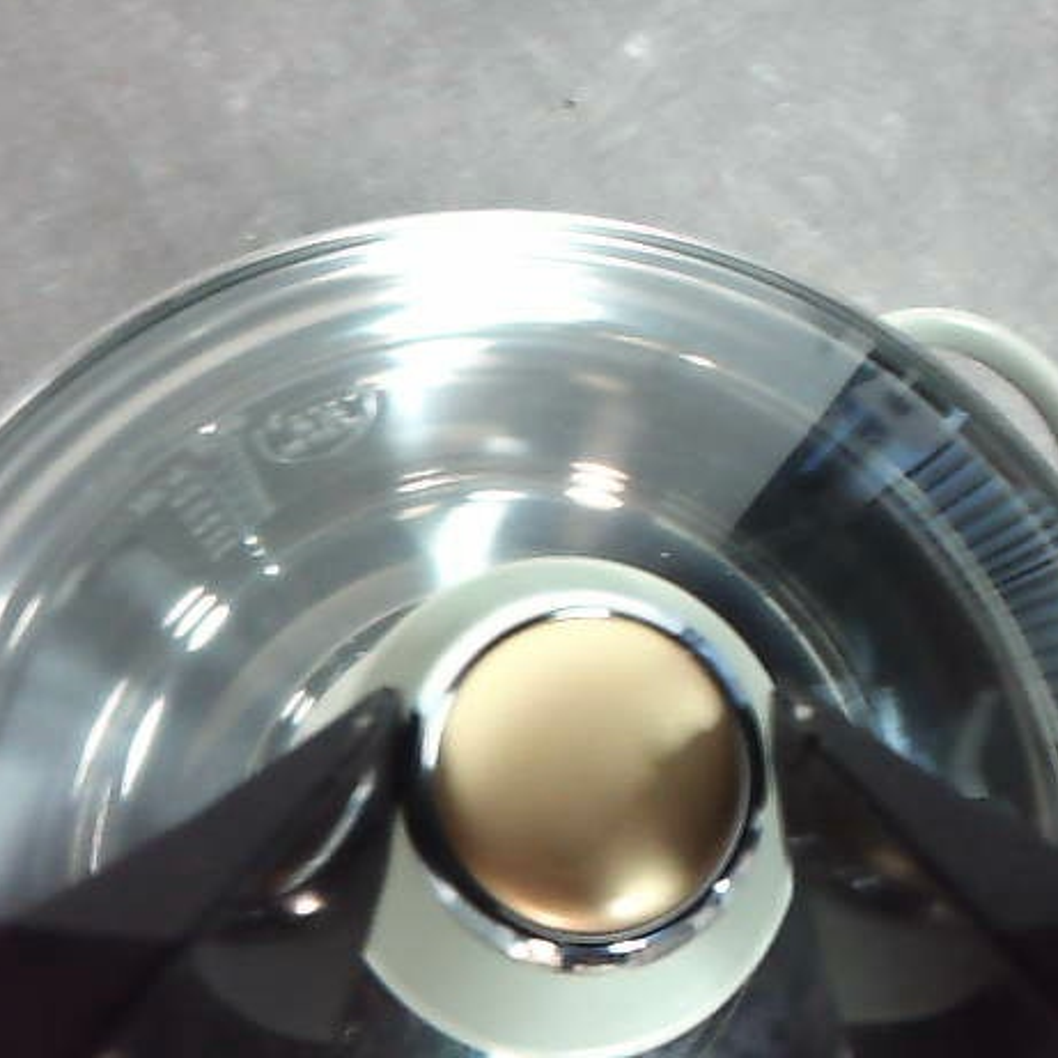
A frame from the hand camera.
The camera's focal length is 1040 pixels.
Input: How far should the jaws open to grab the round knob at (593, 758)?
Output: 3.6 centimeters
